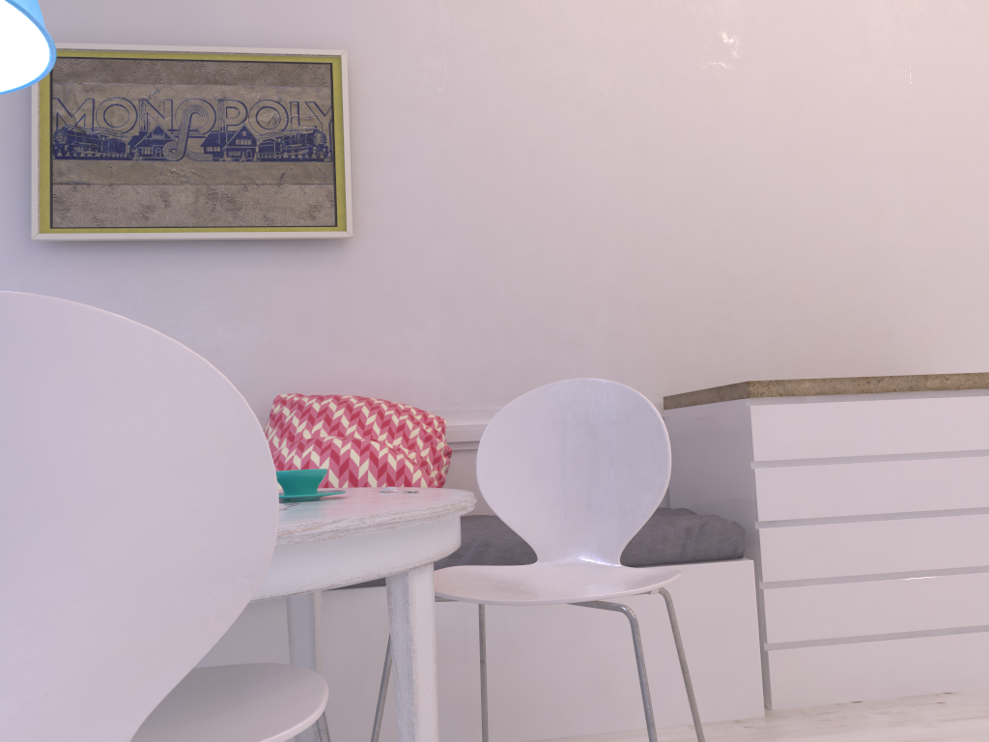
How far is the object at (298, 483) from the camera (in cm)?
140.2
